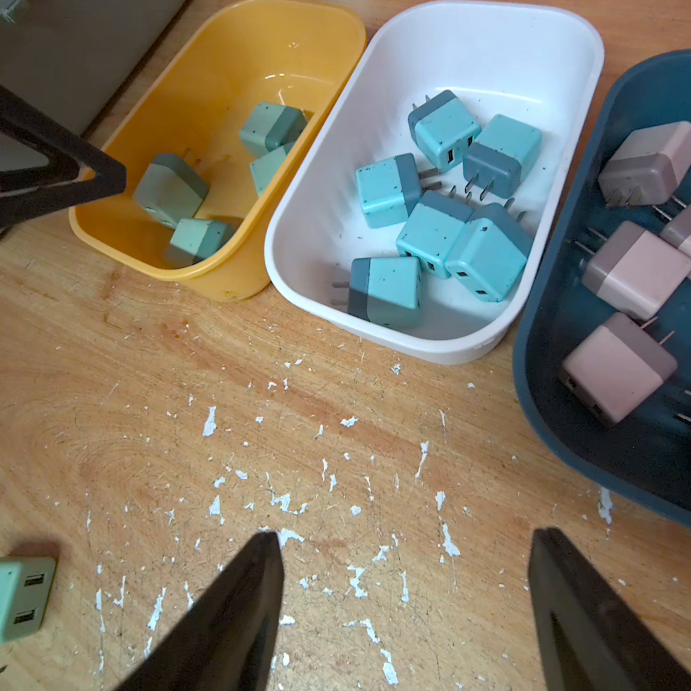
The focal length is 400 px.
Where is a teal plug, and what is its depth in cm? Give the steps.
Position in the image: (443, 125)
Endpoints: (419, 148), (466, 109)
Size in pixels = √((466 - 419)² + (148 - 109)²) = 61 px
Real size ≈ 4.5 cm
Distance = focal length · real size / size in pixels = 400 · 4.5 / 61 = 29.5 cm
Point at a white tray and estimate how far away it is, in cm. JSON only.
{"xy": [519, 57], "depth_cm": 29.8}
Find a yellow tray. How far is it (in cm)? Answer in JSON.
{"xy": [271, 50], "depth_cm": 38.6}
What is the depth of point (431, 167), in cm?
32.5
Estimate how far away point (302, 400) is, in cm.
27.8
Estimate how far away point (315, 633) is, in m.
0.224
